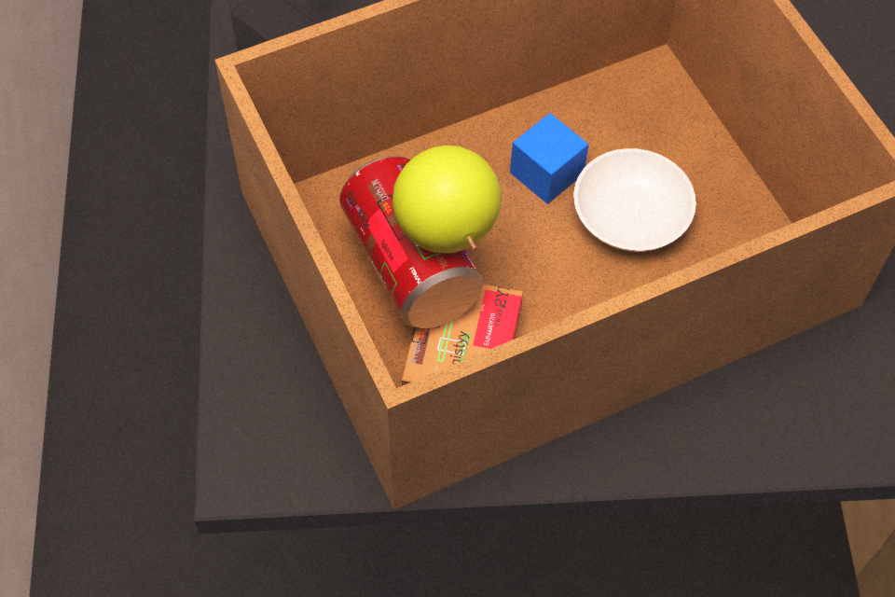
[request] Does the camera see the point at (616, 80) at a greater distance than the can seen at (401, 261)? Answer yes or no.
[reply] yes
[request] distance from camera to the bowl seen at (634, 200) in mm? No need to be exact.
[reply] 1143 millimeters
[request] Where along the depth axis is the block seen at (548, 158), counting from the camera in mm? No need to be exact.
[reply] 1115 millimeters
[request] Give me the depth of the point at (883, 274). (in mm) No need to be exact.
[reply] 1120 millimeters
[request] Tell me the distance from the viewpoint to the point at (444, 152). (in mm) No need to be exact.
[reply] 972 millimeters
